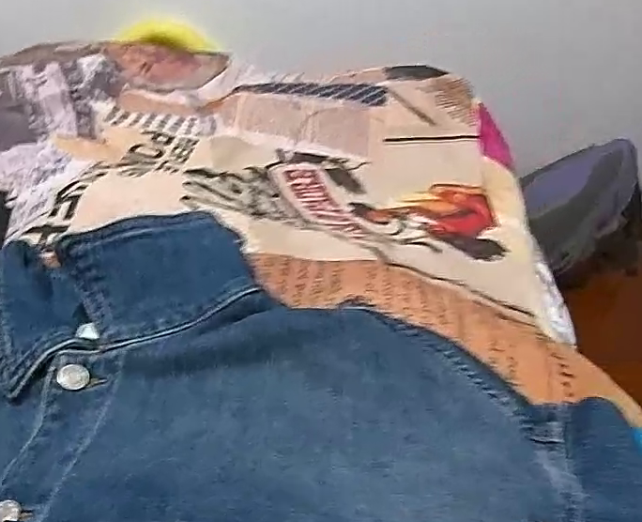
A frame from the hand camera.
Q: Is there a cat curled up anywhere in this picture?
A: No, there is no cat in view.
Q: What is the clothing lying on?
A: Fabric with a newspaper-style print
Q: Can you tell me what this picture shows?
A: A blue denim garment with metal buttons lies on fabric printed with newspaper-style text and pictures, with a plain pale wall behind.
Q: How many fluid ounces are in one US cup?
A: 8 fluid ounces
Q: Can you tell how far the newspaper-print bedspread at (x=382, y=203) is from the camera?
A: roughly 60.5 centimetres
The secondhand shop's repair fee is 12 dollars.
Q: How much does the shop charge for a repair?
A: 12 dollars
